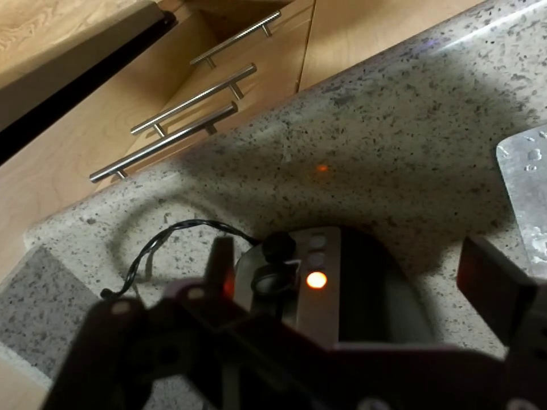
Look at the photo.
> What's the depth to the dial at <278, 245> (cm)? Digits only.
33.9
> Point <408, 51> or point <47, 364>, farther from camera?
point <47, 364>
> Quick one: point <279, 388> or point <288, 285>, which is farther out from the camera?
point <288, 285>
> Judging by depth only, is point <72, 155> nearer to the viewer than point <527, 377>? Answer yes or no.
no
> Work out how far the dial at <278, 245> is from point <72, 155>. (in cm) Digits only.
34.8
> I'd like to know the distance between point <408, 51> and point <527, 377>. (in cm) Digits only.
26.2
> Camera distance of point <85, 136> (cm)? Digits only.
57.4
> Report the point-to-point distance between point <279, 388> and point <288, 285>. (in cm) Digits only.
23.8
